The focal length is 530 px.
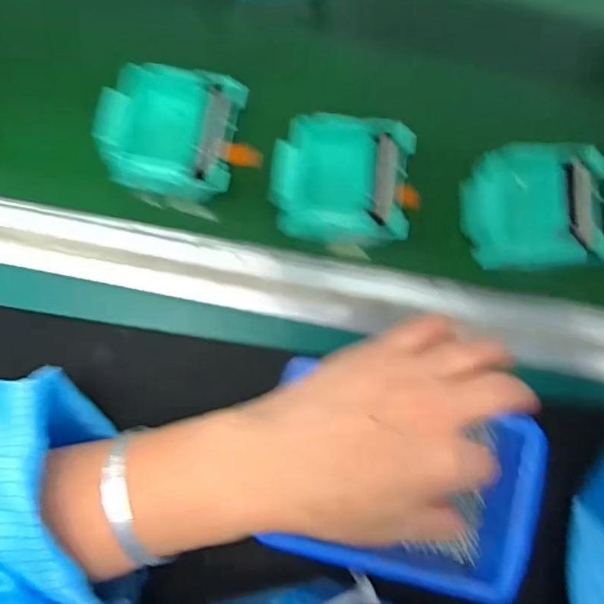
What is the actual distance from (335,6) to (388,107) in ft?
0.42

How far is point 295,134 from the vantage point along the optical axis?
1.117ft

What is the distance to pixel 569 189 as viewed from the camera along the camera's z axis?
354mm

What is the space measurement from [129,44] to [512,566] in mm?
582

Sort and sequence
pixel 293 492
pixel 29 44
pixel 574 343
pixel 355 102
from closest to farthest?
1. pixel 293 492
2. pixel 574 343
3. pixel 29 44
4. pixel 355 102

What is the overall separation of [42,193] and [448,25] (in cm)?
45.9

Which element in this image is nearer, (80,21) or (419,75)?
(80,21)

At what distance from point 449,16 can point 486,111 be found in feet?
0.35

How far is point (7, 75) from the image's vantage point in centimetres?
48.6

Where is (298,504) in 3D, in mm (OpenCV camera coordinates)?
(-2, 91, 241)

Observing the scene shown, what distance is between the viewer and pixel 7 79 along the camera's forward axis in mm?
486

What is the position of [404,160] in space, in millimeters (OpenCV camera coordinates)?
(66, -93, 343)

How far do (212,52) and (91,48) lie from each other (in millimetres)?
135

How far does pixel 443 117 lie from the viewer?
1.948 ft

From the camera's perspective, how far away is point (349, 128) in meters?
0.34

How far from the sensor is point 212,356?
35.2 cm

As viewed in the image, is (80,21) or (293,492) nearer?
(293,492)

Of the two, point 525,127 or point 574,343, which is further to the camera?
point 525,127

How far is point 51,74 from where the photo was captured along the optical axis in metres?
0.52

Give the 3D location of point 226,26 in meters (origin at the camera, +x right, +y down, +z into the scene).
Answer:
(-0.086, -0.316, 0.597)

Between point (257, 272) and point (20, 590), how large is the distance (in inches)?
8.33

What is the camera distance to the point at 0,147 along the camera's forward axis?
1.607 ft

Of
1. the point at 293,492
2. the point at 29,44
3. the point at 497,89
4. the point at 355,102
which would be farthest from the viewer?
the point at 355,102
